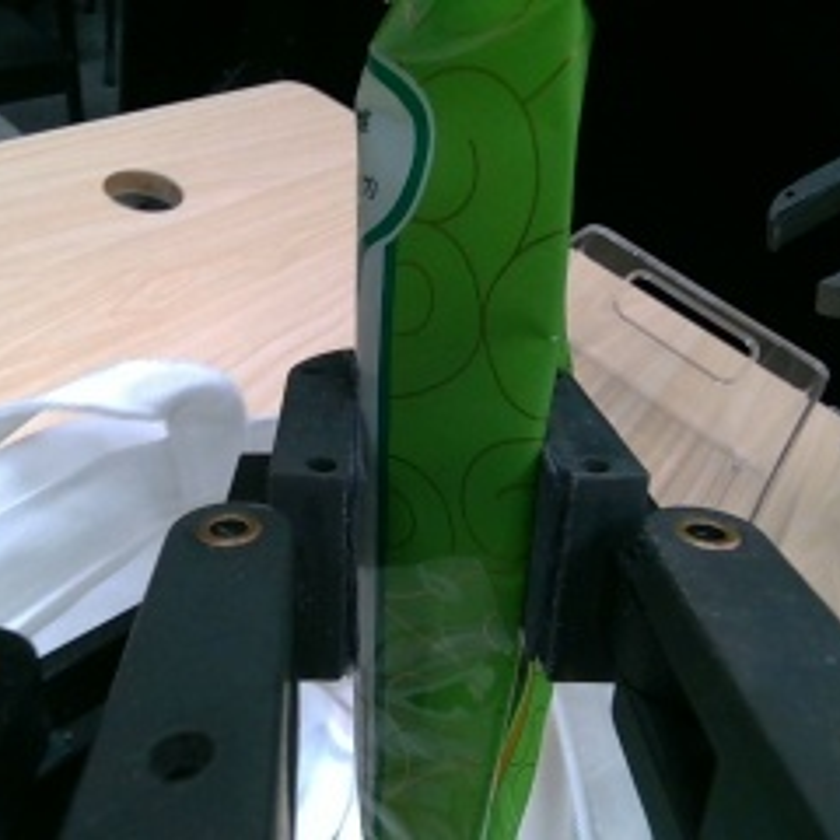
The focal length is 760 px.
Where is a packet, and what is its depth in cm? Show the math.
Position in the image: (470, 316)
Edges: (361, 412), (542, 423)
Size in pixels = sqrt((542 - 361)^2 + (423 - 412)^2) = 181 px
Real size ≈ 2.0 cm
Depth = focal length * real size / size in pixels = 760 * 2.0 / 181 = 8.4 cm
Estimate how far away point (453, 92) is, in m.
0.073
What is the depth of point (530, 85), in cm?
7.2
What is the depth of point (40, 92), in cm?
106.3
